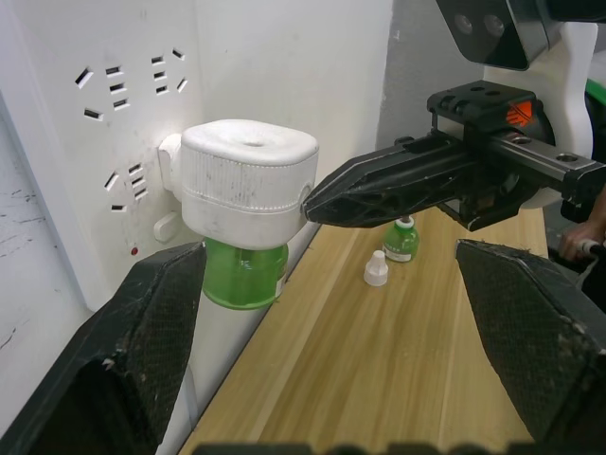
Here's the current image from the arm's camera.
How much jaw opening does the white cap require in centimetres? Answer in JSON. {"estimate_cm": 2.8}
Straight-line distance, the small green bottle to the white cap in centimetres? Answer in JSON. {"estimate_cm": 5.9}
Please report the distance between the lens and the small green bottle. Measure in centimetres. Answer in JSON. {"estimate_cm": 46.7}
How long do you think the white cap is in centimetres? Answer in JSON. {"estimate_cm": 4.2}
